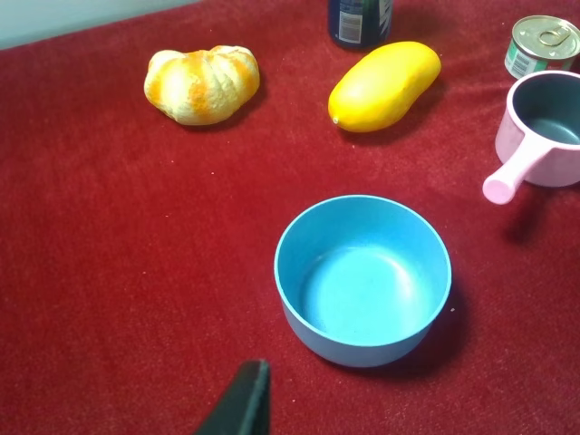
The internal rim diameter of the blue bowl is 10.7 cm.
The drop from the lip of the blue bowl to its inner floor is 5.1 cm.
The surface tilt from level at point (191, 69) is 10 deg.
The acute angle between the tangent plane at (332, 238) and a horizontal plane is 76 deg.
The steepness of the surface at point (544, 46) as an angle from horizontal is 1 deg.
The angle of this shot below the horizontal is 54 deg.
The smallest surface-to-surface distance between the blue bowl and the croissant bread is 15.4 cm.
